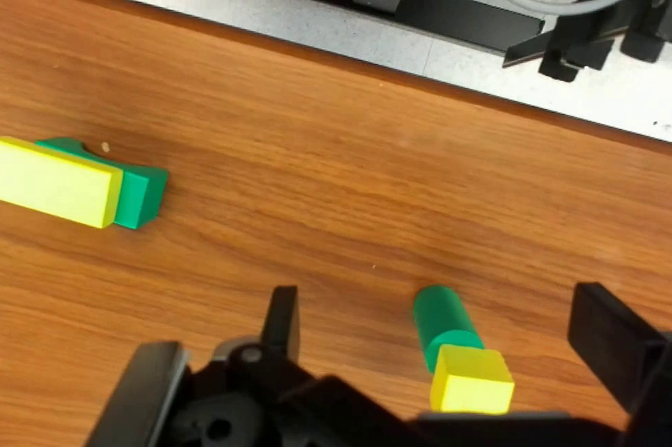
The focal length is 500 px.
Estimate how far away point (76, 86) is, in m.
0.28
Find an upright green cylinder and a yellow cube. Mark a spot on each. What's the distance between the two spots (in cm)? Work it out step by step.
Upright green cylinder: at (441, 315), depth ≈ 26.6 cm
Yellow cube: at (475, 383), depth ≈ 22.1 cm
Gap across the image ≈ 2.5 cm
Depth gap = 26.6 − 22.1 = 4.5 cm
Distance = √(gap across the image² + depth gap²) = √(2.5² + 4.5²) = 5.1 cm
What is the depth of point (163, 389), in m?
0.10
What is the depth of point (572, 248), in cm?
30.0
